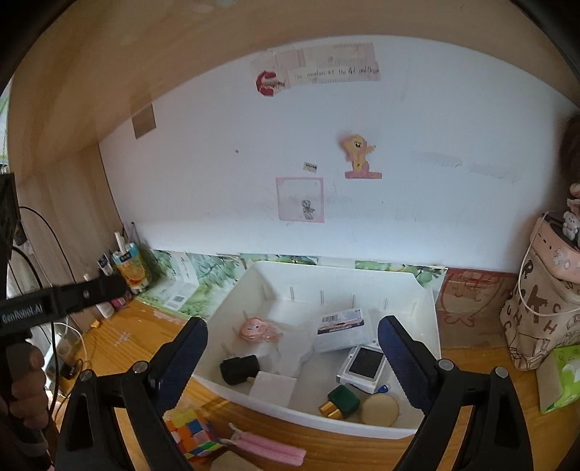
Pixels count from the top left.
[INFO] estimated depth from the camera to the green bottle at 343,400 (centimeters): 22.2
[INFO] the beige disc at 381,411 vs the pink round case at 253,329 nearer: beige disc
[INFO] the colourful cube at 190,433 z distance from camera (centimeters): 18.1
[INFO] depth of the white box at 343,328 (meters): 0.323
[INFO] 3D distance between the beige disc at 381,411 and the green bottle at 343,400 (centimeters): 5.6
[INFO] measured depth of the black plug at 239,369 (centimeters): 29.1
